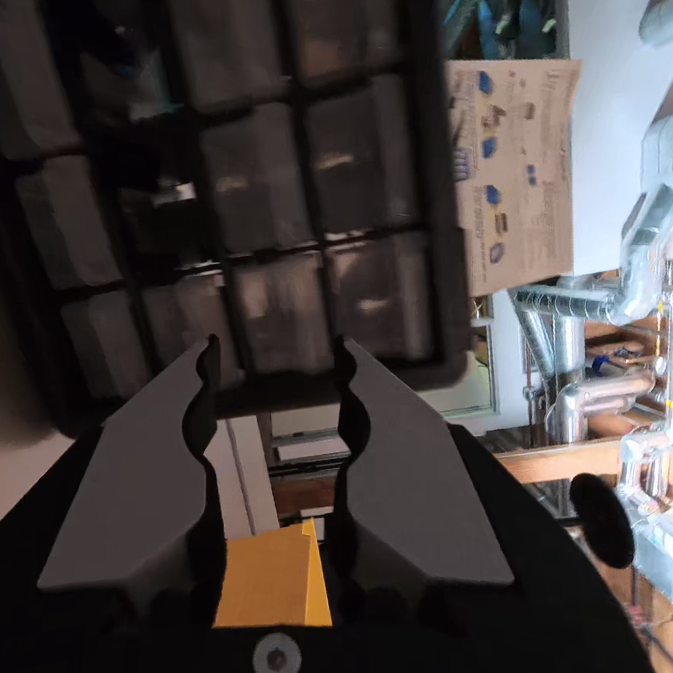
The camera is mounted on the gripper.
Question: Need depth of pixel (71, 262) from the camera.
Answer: ~174 mm

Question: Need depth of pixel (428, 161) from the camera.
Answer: ~177 mm

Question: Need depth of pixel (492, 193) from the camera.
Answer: ~597 mm

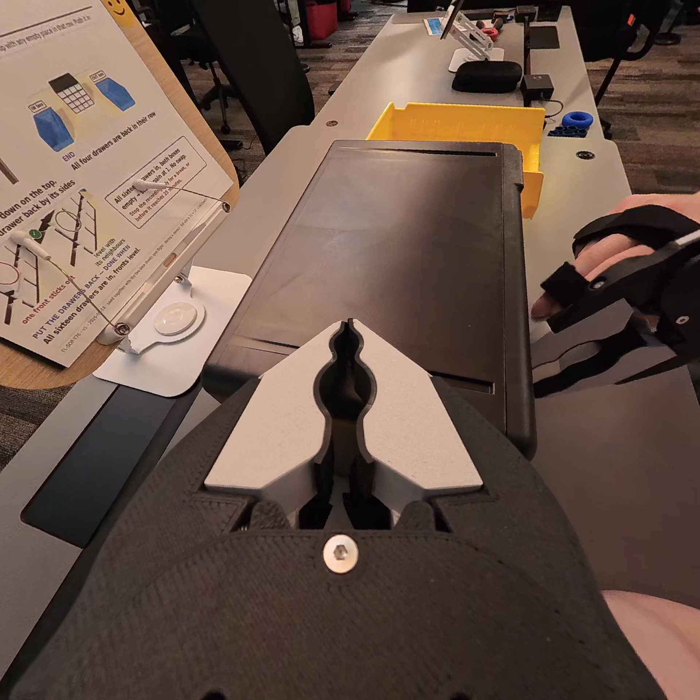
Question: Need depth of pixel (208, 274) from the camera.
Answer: ~499 mm

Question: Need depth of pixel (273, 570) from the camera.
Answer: ~48 mm

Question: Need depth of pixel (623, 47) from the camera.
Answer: ~1361 mm

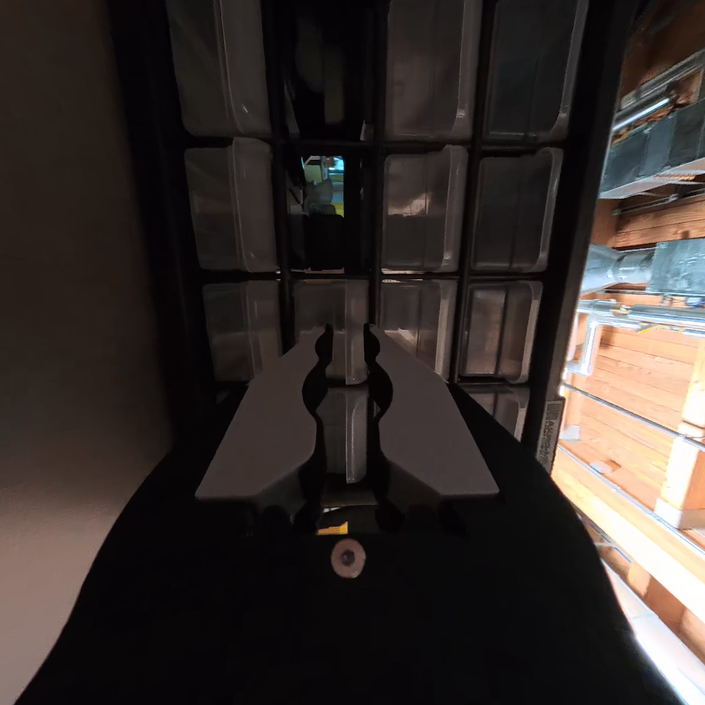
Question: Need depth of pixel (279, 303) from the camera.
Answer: ~150 mm

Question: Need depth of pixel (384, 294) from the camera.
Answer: ~156 mm

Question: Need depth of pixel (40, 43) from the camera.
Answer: ~89 mm

